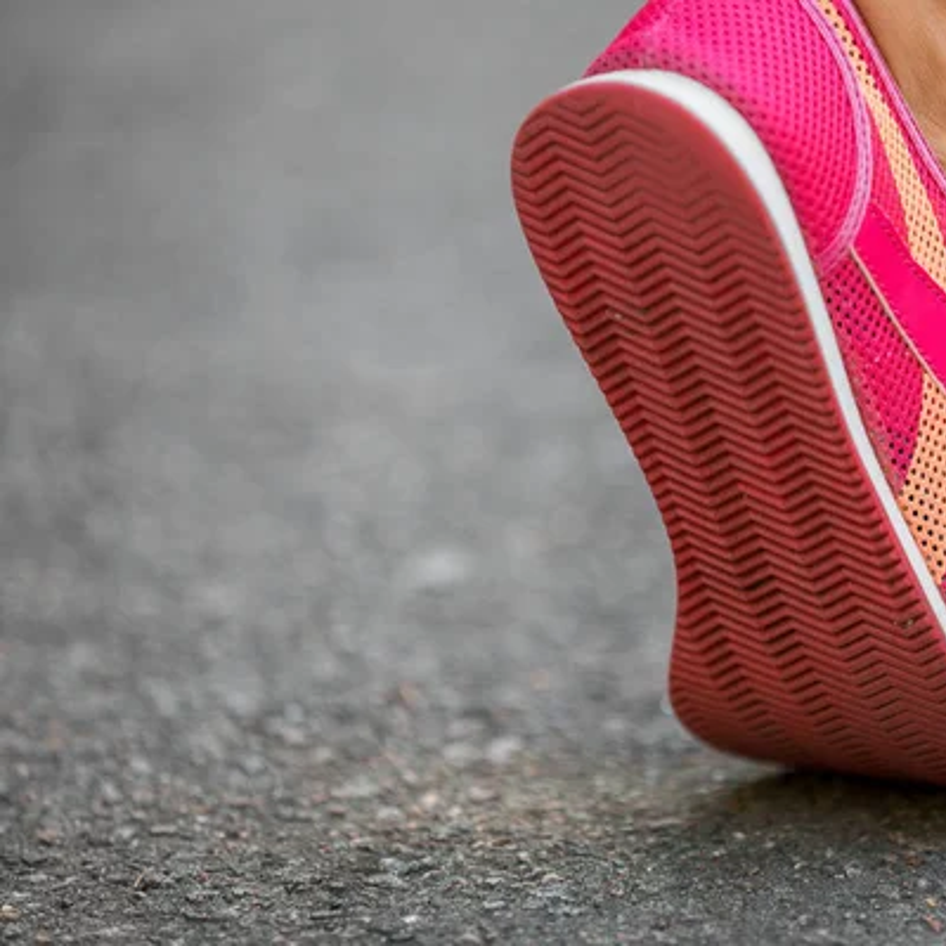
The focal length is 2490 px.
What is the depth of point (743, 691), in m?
0.726
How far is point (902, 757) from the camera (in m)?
0.734
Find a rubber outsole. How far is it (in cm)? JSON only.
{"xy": [748, 457], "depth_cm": 67.9}
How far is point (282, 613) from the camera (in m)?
0.934
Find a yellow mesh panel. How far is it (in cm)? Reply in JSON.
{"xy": [932, 481], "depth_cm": 69.2}
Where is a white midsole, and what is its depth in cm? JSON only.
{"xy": [833, 363], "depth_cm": 66.5}
